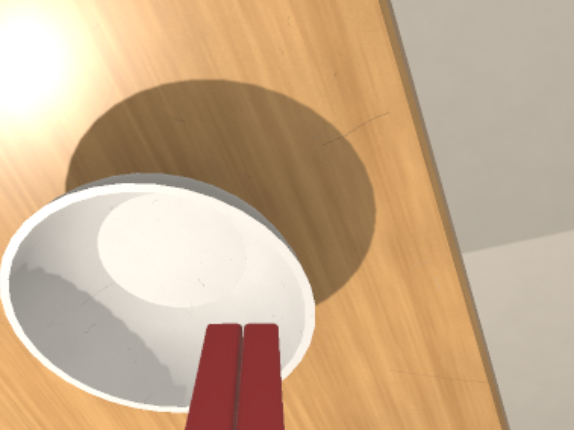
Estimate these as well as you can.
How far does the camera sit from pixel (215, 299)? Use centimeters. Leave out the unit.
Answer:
27.9
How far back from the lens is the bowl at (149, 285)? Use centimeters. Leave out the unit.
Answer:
27.6
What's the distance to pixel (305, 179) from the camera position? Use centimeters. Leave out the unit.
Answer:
24.9
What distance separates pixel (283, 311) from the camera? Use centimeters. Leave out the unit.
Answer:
26.1
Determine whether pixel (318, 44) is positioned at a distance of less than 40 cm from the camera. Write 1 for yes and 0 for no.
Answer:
1
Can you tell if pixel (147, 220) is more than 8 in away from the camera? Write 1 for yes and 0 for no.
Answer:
1
